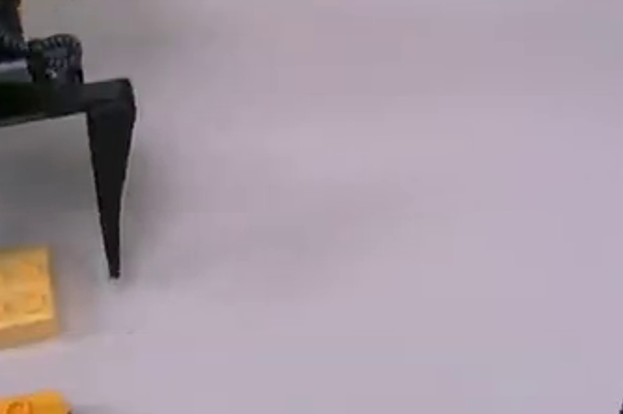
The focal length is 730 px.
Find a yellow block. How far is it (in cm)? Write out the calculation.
Position in the image: (13, 284)
Endpoints: (6, 252), (19, 344)
Span in pixels = √((19 - 6)² + (344 - 252)²) = 93 px
Real span ≈ 4.1 cm
Depth = focal length · real span / span in pixels = 730 · 4.1 / 93 = 32.2 cm
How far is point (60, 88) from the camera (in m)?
0.29
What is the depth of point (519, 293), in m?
0.35
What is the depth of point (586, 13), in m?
0.49
